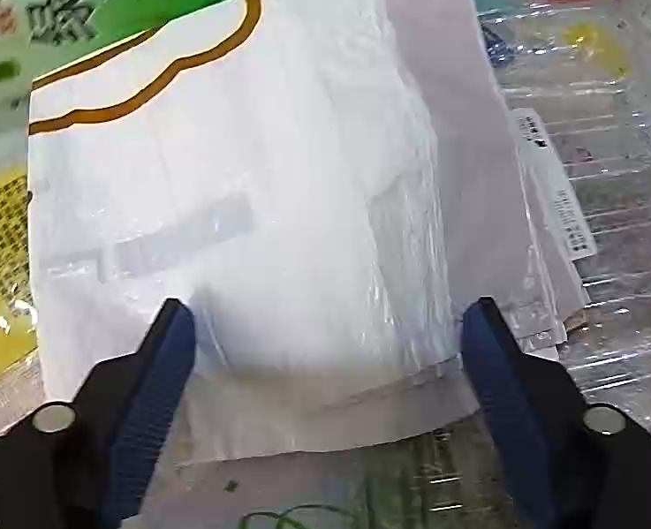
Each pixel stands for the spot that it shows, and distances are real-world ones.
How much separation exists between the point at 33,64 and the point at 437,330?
0.136 meters

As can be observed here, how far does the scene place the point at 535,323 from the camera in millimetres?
112

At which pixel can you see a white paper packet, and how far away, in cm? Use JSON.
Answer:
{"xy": [269, 184], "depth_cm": 11.1}

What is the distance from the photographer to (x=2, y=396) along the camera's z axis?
0.119m

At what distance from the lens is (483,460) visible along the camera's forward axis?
122 mm

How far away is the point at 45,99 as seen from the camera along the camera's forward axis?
121 mm

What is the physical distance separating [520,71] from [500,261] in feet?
0.459

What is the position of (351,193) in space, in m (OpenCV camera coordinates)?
(0.005, -0.014, 0.109)

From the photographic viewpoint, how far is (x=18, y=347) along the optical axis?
0.122 metres

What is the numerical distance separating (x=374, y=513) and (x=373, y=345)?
0.047m

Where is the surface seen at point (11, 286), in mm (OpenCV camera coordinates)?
(-81, 9, 125)

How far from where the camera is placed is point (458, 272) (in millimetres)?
109

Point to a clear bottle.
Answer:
(646, 192)

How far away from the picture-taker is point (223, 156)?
11.4 cm

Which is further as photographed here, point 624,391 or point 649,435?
point 624,391

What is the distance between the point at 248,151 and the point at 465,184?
4.7 cm

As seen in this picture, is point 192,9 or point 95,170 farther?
point 192,9

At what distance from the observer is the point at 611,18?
24.5 cm

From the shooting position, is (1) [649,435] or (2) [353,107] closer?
(1) [649,435]
